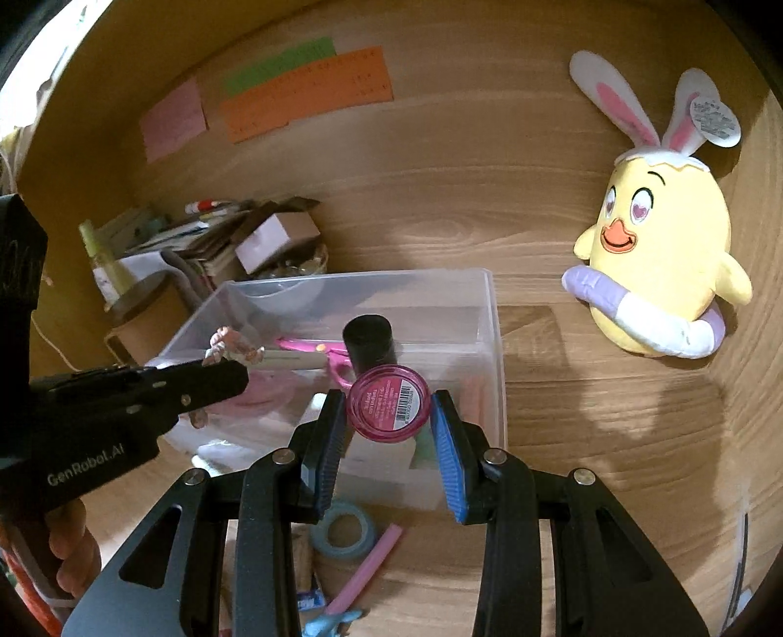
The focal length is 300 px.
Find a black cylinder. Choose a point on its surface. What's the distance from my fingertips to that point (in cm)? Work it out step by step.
Where the fingertips would meet: pixel (388, 409), depth ≈ 12.9 cm
Black cylinder: pixel (368, 339), depth ≈ 15.2 cm
Ahead = object depth − fingertip depth = 15.2 − 12.9 = 2.3 cm
Right of the fingertips ≈ -1.0 cm
Down from the fingertips ≈ -3.0 cm
Straight-line distance = √(ahead² + right² + down²) = √(2.3² + (-1.0)² + (-3.0)²) = 3.9 cm
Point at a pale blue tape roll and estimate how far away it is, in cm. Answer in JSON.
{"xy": [319, 534], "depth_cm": 14.3}
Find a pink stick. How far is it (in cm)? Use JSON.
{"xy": [381, 549], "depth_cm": 13.6}
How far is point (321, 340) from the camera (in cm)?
29.4
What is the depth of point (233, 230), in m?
0.301
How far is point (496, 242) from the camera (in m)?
0.311
